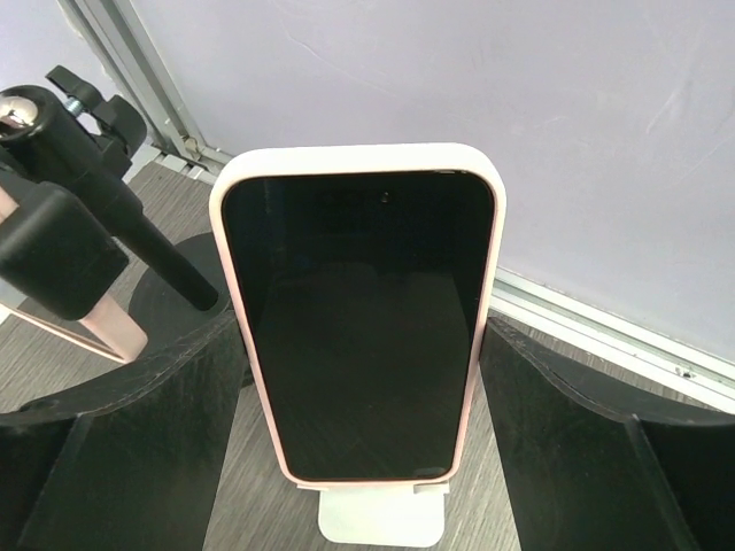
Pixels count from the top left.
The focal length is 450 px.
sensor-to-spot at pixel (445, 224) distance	11.3 centimeters
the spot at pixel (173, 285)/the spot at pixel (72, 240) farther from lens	The spot at pixel (173, 285)
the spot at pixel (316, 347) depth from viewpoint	14.0 centimeters
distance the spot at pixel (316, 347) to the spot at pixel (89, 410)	7.4 centimeters
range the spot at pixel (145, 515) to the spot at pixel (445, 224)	9.0 centimeters
